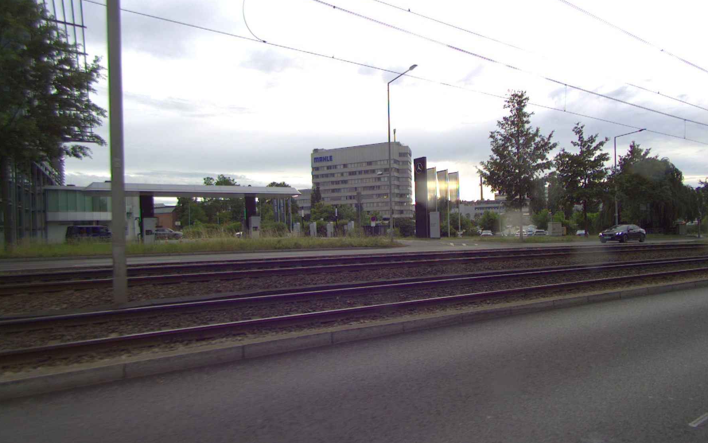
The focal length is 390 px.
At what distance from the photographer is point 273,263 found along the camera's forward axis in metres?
10.8

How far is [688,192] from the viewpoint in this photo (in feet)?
164

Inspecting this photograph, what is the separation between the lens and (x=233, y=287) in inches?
313

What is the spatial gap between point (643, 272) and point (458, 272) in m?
5.98

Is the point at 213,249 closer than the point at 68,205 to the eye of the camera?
Yes

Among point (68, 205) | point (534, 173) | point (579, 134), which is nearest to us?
point (534, 173)

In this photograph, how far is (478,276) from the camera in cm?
1020

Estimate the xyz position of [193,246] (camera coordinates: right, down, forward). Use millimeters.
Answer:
(-8424, 1282, 20655)

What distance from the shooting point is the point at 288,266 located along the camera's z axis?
9.61 meters

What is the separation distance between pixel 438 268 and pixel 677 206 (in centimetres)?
5327

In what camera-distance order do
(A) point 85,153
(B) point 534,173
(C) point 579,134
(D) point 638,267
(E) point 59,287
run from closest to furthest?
(E) point 59,287
(D) point 638,267
(A) point 85,153
(B) point 534,173
(C) point 579,134

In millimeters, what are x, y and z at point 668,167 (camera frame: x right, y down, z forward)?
(41198, -6780, 50908)

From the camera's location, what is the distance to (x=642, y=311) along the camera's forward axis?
648 centimetres

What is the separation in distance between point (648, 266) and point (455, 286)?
31.1 ft

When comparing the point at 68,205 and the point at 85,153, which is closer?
the point at 85,153

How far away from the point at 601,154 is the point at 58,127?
44.3 m

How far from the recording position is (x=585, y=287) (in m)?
8.99

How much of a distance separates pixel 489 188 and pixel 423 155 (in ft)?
25.0

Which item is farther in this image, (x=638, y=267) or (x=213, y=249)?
(x=213, y=249)

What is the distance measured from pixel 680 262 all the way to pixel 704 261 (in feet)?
5.12

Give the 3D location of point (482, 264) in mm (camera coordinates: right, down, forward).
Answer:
(3916, 1254, 11928)

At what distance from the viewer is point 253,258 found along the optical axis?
38.6ft

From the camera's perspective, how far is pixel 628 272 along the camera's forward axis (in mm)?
11189
